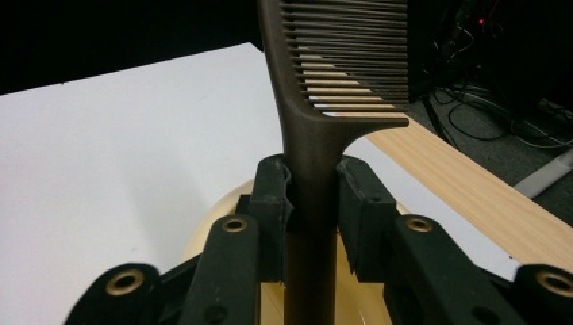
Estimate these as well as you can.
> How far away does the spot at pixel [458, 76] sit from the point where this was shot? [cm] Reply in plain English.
The camera's distance to the spot at pixel [458, 76] comes out to 164.2cm.
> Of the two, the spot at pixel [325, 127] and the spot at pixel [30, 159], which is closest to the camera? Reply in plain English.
In the depth comparison of the spot at pixel [325, 127] and the spot at pixel [30, 159], the closer one is the spot at pixel [325, 127].
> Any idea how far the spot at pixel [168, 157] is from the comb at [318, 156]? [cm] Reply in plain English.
The Euclidean distance from the spot at pixel [168, 157] to the comb at [318, 156] measures 21.6cm.
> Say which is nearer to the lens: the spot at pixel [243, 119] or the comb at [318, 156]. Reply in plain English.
In the depth comparison of the spot at pixel [243, 119] and the comb at [318, 156], the closer one is the comb at [318, 156].
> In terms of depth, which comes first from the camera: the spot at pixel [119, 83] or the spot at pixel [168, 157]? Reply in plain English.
Between the spot at pixel [119, 83] and the spot at pixel [168, 157], the lens is nearest to the spot at pixel [168, 157].
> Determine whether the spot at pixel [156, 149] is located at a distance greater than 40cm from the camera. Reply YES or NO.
NO.
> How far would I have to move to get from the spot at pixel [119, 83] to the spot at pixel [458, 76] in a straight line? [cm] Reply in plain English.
A string stretched from the spot at pixel [119, 83] to the spot at pixel [458, 76] would measure 178.8cm.
